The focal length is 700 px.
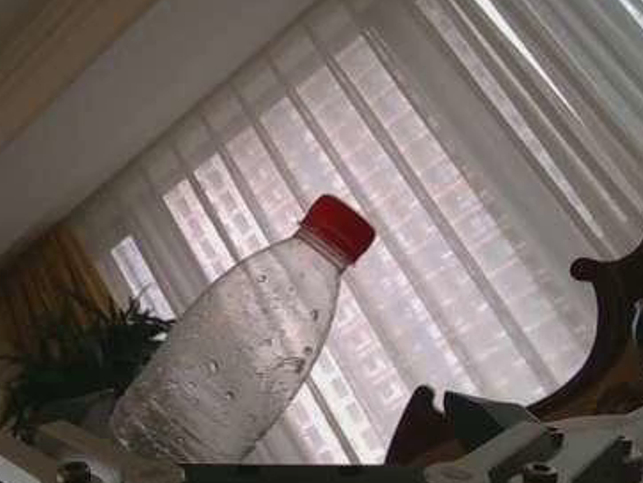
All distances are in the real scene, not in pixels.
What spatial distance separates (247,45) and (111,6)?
682 mm

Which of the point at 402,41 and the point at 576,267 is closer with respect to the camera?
the point at 576,267

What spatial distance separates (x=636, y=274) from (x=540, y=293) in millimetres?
657

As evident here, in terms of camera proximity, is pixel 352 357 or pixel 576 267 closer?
pixel 576 267

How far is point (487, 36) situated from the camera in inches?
102.75

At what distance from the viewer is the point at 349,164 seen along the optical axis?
2.76m

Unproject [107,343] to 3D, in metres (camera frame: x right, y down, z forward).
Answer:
(-0.696, 0.333, 2.204)

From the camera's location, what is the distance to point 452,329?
2596 mm

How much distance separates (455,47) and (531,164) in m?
0.52

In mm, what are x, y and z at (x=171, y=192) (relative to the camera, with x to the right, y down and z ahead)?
(-668, -217, 3047)

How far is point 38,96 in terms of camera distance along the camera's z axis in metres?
2.19

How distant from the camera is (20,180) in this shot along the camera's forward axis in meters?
2.51

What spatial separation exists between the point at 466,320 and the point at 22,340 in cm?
199.6

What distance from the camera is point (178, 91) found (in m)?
2.67

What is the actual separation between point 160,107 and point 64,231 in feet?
2.77

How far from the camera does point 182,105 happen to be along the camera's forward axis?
2784 mm

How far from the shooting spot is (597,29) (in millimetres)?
2495

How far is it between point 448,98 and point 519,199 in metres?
0.46

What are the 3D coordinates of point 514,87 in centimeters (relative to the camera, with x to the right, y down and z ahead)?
(68.3, -55.0, 256.8)

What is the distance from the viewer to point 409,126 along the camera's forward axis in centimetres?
268.7

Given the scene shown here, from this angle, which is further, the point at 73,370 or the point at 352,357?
the point at 352,357
